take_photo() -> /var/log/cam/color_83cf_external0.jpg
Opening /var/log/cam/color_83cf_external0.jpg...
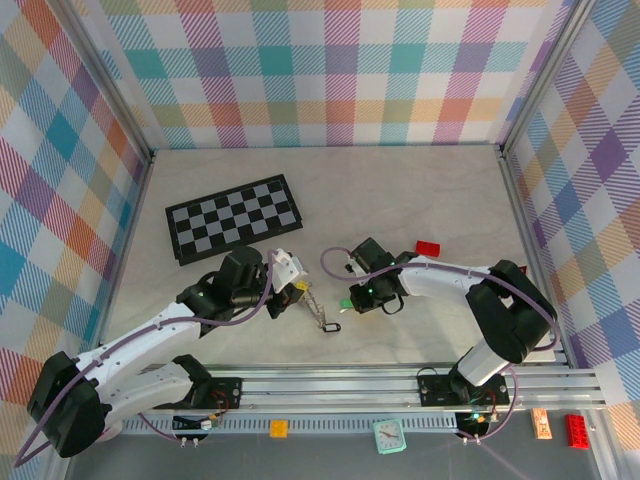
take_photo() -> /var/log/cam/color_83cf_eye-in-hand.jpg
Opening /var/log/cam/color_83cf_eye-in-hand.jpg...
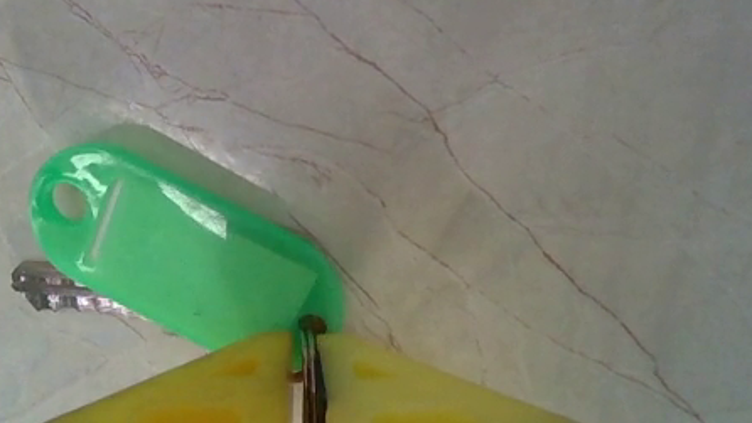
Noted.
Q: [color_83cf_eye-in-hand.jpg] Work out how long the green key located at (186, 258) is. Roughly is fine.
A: 2 inches
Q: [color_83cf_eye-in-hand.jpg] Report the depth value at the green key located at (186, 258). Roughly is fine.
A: 4 inches
